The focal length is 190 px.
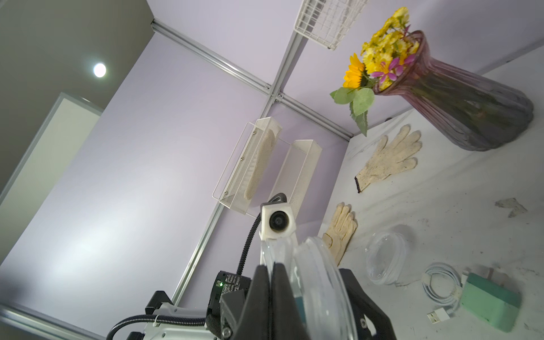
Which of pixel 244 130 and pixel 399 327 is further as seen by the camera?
pixel 244 130

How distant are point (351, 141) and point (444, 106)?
20.45 inches

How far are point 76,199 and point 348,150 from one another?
1042 mm

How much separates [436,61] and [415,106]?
2.71 inches

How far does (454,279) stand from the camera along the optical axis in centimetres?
29.8

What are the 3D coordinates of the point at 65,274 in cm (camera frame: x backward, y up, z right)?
(-63.5, -33.9, -67.6)

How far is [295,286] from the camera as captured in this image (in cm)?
10.0

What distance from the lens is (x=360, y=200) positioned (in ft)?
1.960

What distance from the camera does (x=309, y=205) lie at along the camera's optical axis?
806mm

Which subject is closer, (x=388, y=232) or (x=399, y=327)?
(x=399, y=327)

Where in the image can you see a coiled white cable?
(442, 282)

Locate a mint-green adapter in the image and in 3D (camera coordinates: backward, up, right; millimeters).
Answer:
[492,306], at (-233, -160, 273)

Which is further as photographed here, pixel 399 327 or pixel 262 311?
pixel 399 327

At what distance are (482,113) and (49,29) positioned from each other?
1.871 meters

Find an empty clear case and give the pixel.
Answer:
[386,259]

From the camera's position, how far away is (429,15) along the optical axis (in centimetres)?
38.2

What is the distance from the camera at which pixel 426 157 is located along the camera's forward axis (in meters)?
0.441

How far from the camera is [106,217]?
67.6 centimetres

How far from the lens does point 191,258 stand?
69.3cm

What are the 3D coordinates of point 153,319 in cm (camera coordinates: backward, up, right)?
(-33.4, -25.1, -20.2)
